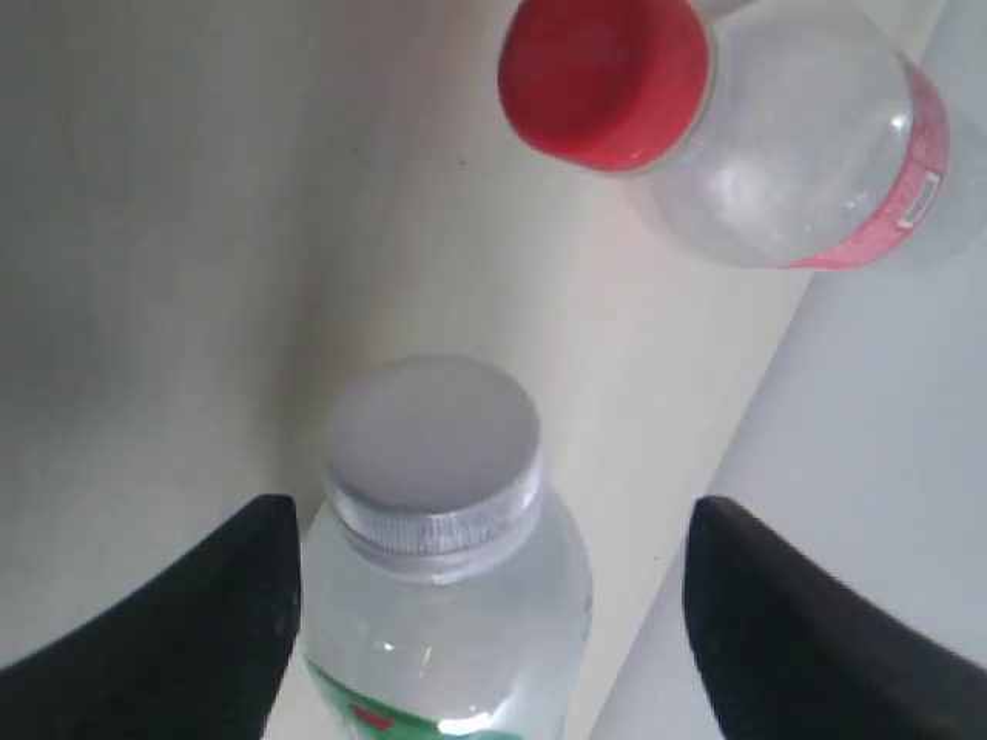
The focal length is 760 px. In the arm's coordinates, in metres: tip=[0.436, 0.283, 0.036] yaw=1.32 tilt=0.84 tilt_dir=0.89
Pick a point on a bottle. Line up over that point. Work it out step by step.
Bottle: at (768, 124)
Where the gripper would land: (291, 379)
Error right in the picture ≈ 0.085 m
Error up in the picture ≈ 0.042 m
Picture right, in the arm's axes = (cos(yaw), sin(yaw)) = (cos(1.32), sin(1.32)) = (0.248, 0.969)
Picture up, in the arm's axes = (-sin(yaw), cos(yaw)) = (-0.969, 0.248)
Move = error right * picture right + error up * picture up = 0.085 * (0.248, 0.969) + 0.042 * (-0.969, 0.248) = (-0.020, 0.093) m
Target = tip + move = (0.436, 0.283) + (-0.020, 0.093) = (0.416, 0.376) m
Distance to move = sqrt((-0.020)^2 + 0.093^2) = 0.095 m
Lined up before moving (within 0.02 m)? 0.095 >= 0.02, so no
